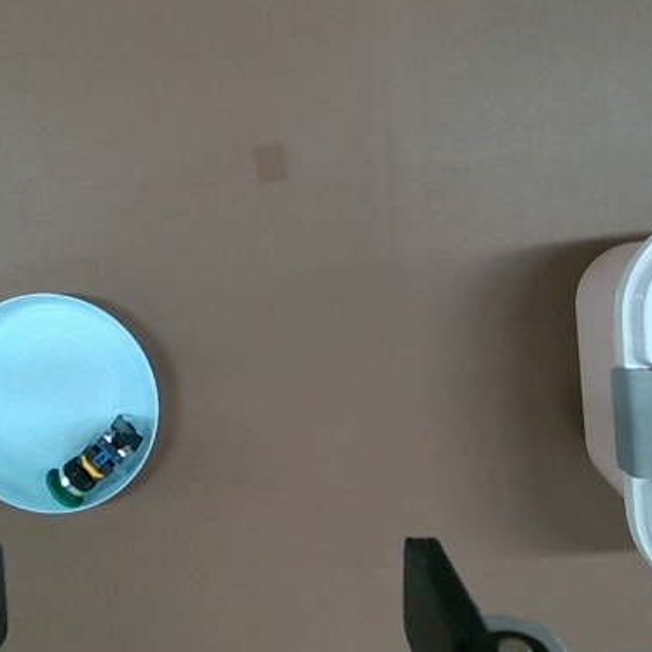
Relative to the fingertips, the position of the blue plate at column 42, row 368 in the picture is higher.
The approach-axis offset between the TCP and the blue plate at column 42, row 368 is 40.4 cm.
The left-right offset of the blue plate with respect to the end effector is 16.6 cm left.
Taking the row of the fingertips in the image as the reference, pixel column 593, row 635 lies below it.
